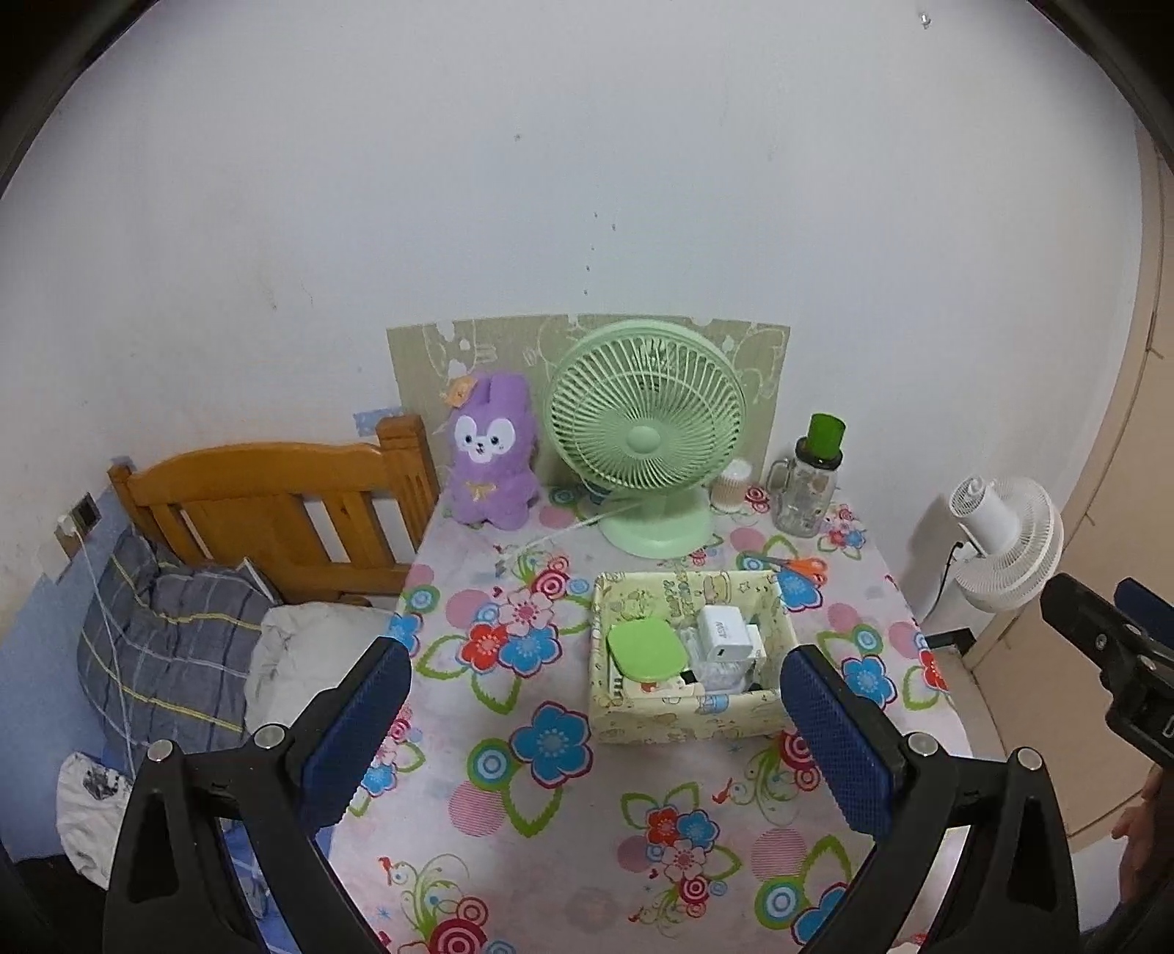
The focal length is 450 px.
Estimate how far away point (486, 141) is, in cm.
41.9
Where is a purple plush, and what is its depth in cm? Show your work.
Location: (495, 428)
Endpoints: (494, 373), (494, 525)
Apparent span = 525 - 373 = 152 px
Real span ~ 22.2 cm
Distance = focal length * real span / apparent span = 450 * 22.2 / 152 = 65.7 cm
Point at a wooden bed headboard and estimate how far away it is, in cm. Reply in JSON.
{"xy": [242, 494], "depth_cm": 70.9}
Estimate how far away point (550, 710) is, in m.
0.446
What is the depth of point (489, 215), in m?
0.488
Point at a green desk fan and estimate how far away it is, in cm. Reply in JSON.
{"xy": [646, 409], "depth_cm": 43.4}
